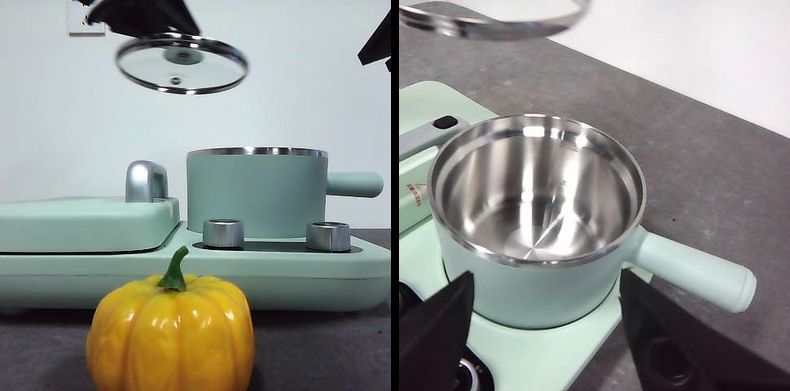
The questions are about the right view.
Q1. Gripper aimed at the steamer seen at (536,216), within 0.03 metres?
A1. no

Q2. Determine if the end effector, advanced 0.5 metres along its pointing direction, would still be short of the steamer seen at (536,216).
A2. no

